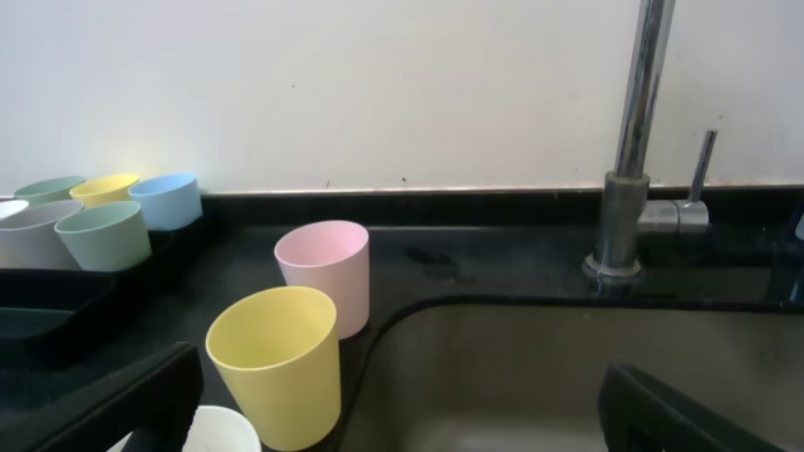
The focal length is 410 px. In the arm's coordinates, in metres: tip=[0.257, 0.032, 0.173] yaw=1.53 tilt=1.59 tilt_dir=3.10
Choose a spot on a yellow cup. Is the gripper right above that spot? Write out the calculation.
Yellow cup: at (271, 337)
Going straight down, the gripper lands: below the image
Offset right in the image ~ -0.102 m
Offset up in the image ~ 0.140 m
Image right, in the arm's axes = (cos(yaw), sin(yaw)) = (cos(1.53), sin(1.53)) = (0.041, 0.999)
Image up, in the arm's axes = (-sin(yaw), cos(yaw)) = (-0.999, 0.041)
Move = offset right * image right + offset up * image up = -0.102 * (0.041, 0.999) + 0.140 * (-0.999, 0.041) = (-0.144, -0.096) m
Target = tip + move = (0.257, 0.032) + (-0.144, -0.096) = (0.113, -0.064) m
Length of the move = sqrt((-0.144)**2 + (-0.096)**2) = 0.173 m
Lined up (within 0.02 m)? 0.173 >= 0.02, so no
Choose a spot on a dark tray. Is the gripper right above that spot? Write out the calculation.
Dark tray: at (48, 337)
Going straight down, the gripper lands: below the image
Offset right in the image ~ -0.301 m
Offset up in the image ~ 0.176 m
Image right, in the arm's axes = (cos(yaw), sin(yaw)) = (cos(1.53), sin(1.53)) = (0.041, 0.999)
Image up, in the arm's axes = (-sin(yaw), cos(yaw)) = (-0.999, 0.041)
Move = offset right * image right + offset up * image up = -0.301 * (0.041, 0.999) + 0.176 * (-0.999, 0.041) = (-0.188, -0.293) m
Target = tip + move = (0.257, 0.032) + (-0.188, -0.293) = (0.069, -0.261) m
Length of the move = sqrt((-0.188)**2 + (-0.293)**2) = 0.348 m
Lined up (within 0.02 m)? 0.348 >= 0.02, so no
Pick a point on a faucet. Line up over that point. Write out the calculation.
Faucet: at (632, 215)
Going straight down, the gripper lands: below the image
Offset right in the image ~ 0.184 m
Offset up in the image ~ 0.249 m
Image right, in the arm's axes = (cos(yaw), sin(yaw)) = (cos(1.53), sin(1.53)) = (0.041, 0.999)
Image up, in the arm's axes = (-sin(yaw), cos(yaw)) = (-0.999, 0.041)
Move = offset right * image right + offset up * image up = 0.184 * (0.041, 0.999) + 0.249 * (-0.999, 0.041) = (-0.241, 0.194) m
Target = tip + move = (0.257, 0.032) + (-0.241, 0.194) = (0.016, 0.226) m
Length of the move = sqrt((-0.241)**2 + 0.194**2) = 0.309 m
Already lined up (within 0.02 m)? 0.309 >= 0.02, so no
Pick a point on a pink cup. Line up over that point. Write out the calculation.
Pink cup: at (322, 250)
Going straight down, the gripper lands: below the image
Offset right in the image ~ -0.083 m
Offset up in the image ~ 0.236 m
Image right, in the arm's axes = (cos(yaw), sin(yaw)) = (cos(1.53), sin(1.53)) = (0.041, 0.999)
Image up, in the arm's axes = (-sin(yaw), cos(yaw)) = (-0.999, 0.041)
Move = offset right * image right + offset up * image up = -0.083 * (0.041, 0.999) + 0.236 * (-0.999, 0.041) = (-0.239, -0.073) m
Target = tip + move = (0.257, 0.032) + (-0.239, -0.073) = (0.018, -0.041) m
Length of the move = sqrt((-0.239)**2 + (-0.073)**2) = 0.250 m
Already lined up (within 0.02 m)? 0.250 >= 0.02, so no
